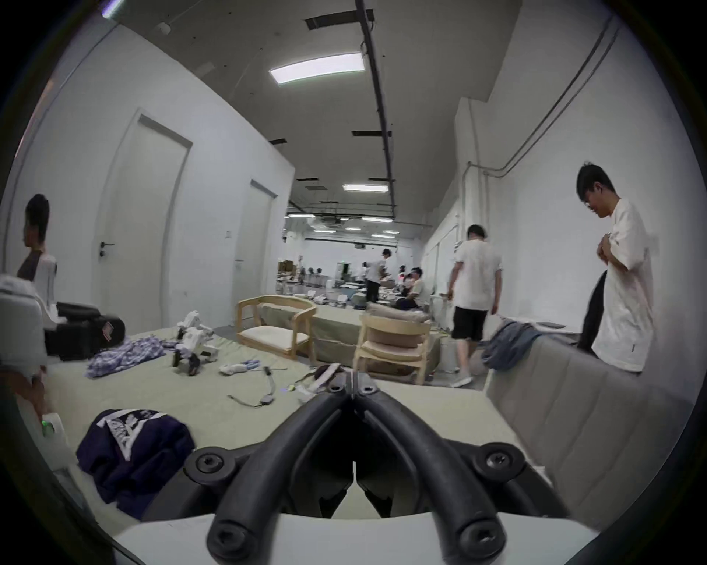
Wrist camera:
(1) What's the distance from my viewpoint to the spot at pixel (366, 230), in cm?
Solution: The spot at pixel (366, 230) is at a depth of 779.2 centimeters.
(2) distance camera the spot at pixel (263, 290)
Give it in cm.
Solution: Along the camera's viewing axis, the spot at pixel (263, 290) is 362.8 centimeters out.
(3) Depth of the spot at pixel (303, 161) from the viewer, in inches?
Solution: From where the picture was taken, the spot at pixel (303, 161) is about 271.6 inches away.
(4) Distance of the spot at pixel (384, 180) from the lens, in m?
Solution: Seen from the camera, the spot at pixel (384, 180) lies at a depth of 7.823 meters.
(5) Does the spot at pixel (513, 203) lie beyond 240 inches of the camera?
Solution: no
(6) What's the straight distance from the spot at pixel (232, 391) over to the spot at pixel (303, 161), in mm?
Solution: A straight line from the spot at pixel (232, 391) to the spot at pixel (303, 161) would be 8129 millimeters long.
